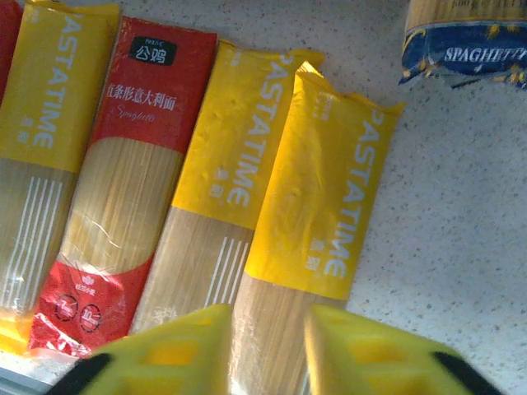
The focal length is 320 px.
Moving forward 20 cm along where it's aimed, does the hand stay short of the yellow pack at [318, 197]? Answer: no
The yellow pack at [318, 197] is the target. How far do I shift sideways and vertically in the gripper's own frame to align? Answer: 3.6 cm right, then 2.9 cm down
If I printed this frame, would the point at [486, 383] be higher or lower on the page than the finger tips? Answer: lower
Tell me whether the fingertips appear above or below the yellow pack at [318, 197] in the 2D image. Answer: below
